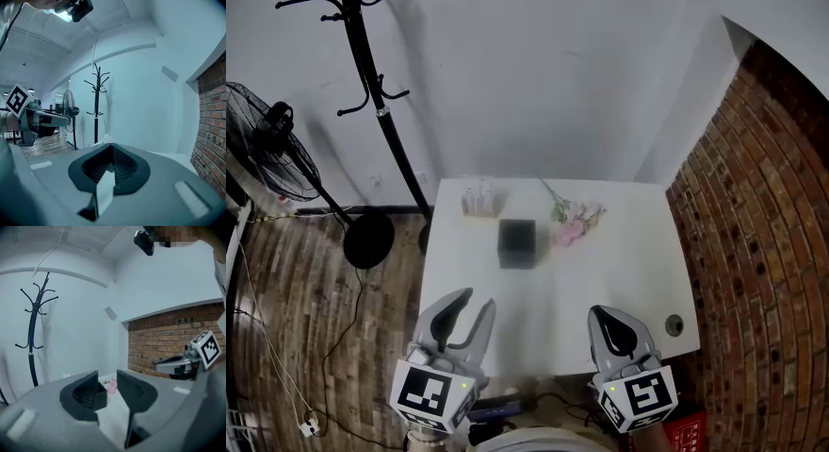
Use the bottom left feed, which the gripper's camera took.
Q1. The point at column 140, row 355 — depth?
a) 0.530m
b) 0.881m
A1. b

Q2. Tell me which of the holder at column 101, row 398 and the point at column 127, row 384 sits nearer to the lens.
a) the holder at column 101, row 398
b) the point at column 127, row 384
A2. b

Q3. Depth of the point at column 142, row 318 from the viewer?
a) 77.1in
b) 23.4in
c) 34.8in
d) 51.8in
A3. c

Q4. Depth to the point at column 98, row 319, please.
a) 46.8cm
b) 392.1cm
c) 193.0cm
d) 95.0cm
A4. d

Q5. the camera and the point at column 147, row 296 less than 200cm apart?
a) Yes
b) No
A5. a

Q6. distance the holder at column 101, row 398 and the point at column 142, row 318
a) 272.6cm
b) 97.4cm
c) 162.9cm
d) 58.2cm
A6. b

